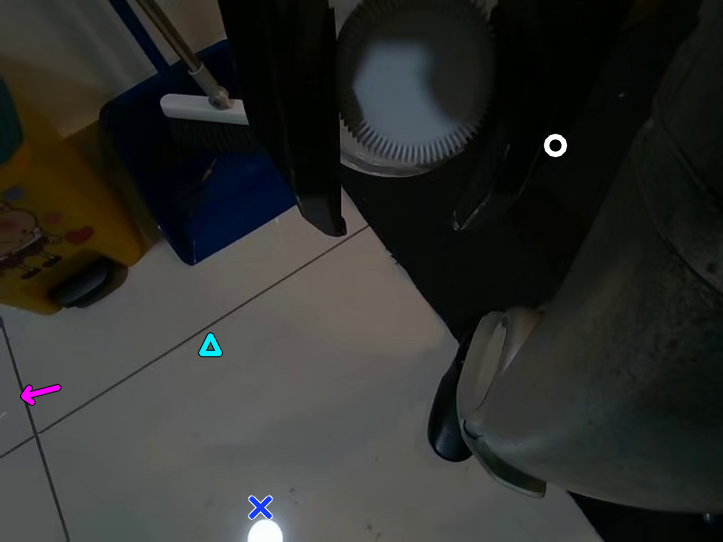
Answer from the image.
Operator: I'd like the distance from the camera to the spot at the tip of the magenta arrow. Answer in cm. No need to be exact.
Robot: 64 cm.
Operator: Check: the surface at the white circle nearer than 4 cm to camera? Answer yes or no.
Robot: No.
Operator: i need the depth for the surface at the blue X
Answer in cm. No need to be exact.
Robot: 56 cm.
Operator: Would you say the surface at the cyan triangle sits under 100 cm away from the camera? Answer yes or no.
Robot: Yes.
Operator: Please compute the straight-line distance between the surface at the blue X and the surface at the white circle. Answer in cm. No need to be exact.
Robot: 59 cm.
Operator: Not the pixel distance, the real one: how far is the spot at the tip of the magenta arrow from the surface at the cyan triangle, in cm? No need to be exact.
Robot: 29 cm.
